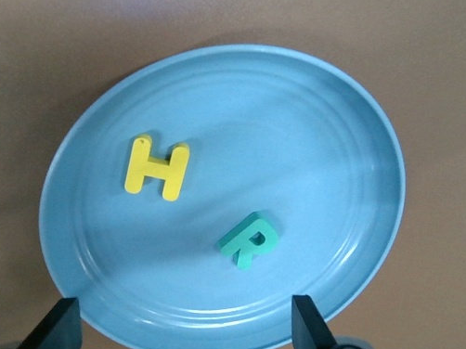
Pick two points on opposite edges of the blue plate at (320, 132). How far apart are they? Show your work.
True size ≈ 19.2 cm
Edge pixels: (61, 292), (382, 111)
Apparent size = √((382 - 61)² + (292 - 111)²) = 369 px
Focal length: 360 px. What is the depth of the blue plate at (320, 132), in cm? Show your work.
Distance from the camera = focal length · true size / apparent size = 360 · 19.2 / 369 = 18.7 cm
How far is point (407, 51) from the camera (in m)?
0.192
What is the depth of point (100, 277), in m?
0.210
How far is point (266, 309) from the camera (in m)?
0.241
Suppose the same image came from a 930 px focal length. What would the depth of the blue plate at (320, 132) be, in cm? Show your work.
Distance from the camera = focal length · true size / apparent size = 930 · 19.2 / 369 = 48.4 cm
